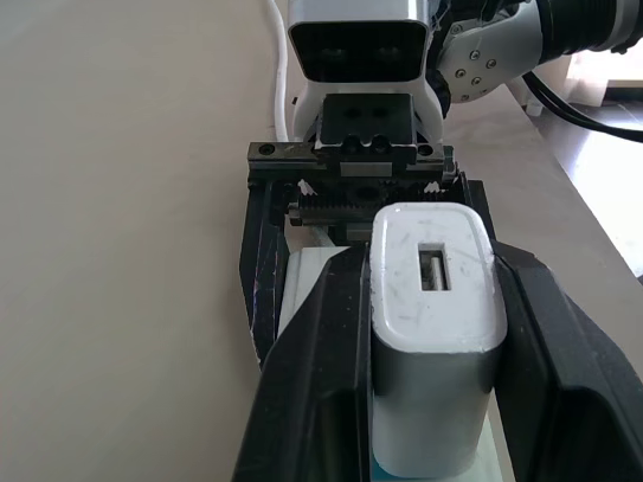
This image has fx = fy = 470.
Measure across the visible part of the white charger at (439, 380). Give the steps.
Actual span ≈ 5.7 cm
Edges: (437, 202), (441, 478)
Span in pixels = √((441 - 437)² + (478 - 202)²) = 276 px
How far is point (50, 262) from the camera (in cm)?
20.3
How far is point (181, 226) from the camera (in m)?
0.222
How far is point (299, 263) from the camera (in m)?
0.147
